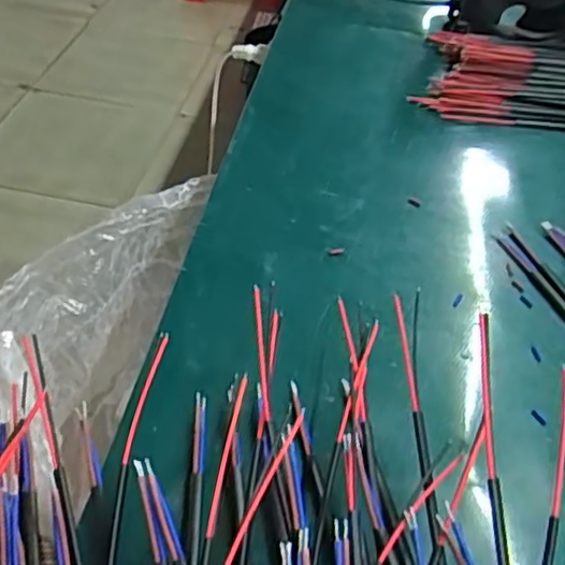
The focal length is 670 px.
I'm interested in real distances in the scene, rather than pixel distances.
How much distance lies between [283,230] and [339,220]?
3.3 cm

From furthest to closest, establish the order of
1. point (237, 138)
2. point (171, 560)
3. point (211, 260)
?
1. point (237, 138)
2. point (211, 260)
3. point (171, 560)

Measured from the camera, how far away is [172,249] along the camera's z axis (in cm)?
52.8

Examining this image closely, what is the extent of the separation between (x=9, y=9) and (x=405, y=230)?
5.951ft

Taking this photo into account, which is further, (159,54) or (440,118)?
(159,54)

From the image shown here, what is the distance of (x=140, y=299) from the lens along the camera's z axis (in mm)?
547

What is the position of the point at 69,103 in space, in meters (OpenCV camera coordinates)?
(-0.514, -0.431, 1.595)

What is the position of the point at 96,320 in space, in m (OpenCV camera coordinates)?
(-0.140, 0.028, 0.501)

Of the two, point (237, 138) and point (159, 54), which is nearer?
point (237, 138)

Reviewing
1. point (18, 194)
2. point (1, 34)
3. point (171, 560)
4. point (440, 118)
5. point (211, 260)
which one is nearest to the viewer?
point (171, 560)

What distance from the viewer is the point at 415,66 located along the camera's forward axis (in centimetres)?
49.3

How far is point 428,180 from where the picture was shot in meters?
0.408

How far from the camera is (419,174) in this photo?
1.351 feet

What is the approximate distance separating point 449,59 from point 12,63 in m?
1.482

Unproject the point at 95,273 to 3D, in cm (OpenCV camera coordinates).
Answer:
(-13.8, -0.7, 49.0)

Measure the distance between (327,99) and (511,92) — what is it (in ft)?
0.423

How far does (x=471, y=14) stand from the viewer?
1.812 feet

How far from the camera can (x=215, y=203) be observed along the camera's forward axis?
37.7 centimetres

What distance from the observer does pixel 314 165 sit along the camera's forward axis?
407mm

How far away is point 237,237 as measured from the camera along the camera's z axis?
36.1 cm

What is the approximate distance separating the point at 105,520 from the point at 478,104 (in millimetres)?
362

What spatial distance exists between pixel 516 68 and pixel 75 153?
120.6 cm

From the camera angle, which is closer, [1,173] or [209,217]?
[209,217]
